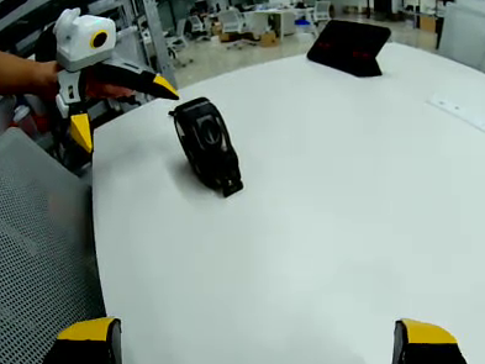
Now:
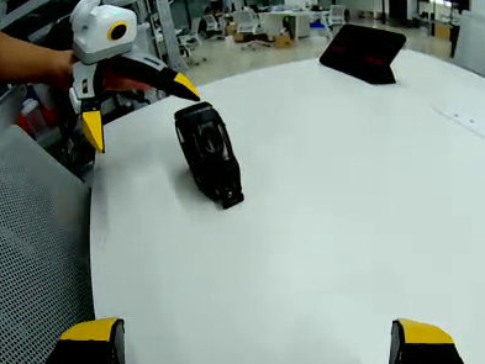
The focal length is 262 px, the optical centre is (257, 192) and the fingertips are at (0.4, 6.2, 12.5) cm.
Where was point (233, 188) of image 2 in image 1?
[232, 176]
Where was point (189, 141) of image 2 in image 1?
[188, 134]
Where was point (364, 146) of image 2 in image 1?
[356, 135]
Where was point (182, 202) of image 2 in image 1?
[181, 193]
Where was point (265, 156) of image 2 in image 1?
[261, 147]
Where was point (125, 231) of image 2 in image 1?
[129, 222]
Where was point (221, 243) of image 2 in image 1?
[220, 235]
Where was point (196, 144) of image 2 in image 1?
[196, 137]
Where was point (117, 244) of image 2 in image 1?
[119, 239]
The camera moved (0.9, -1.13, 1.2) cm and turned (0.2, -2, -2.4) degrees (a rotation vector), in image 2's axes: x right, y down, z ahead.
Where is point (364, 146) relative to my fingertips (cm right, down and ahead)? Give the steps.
Match in image 1: (356, 135)
Lens distortion: small
With the camera's turn undone = (356, 135) rotated by (-0.2, 2, 2.4) degrees = (369, 140)
Parallax in y = 140 - 146 = -6 px, too small to triangulate
Depth ≈ 29.6 cm
Right of the camera ≈ 13.1 cm
Down from the camera ≈ -5.7 cm
Offset = (right, down, depth) - fingertips = (13.1, -5.7, 29.6) - (0.4, 6.2, 12.5) = (12.7, -11.9, 17.1) cm
If I closed now, would that point be between the fingertips? no
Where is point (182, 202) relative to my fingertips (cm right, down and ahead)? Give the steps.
Match in image 1: (181, 193)
Lens distortion: too large to triangulate
Depth ≈ 26.4 cm
Right of the camera ≈ -7.8 cm
Down from the camera ≈ 1.0 cm
Offset = (right, down, depth) - fingertips = (-7.8, 1.0, 26.4) - (0.4, 6.2, 12.5) = (-8.2, -5.2, 13.9) cm
If I closed now, would that point be between the fingertips? no
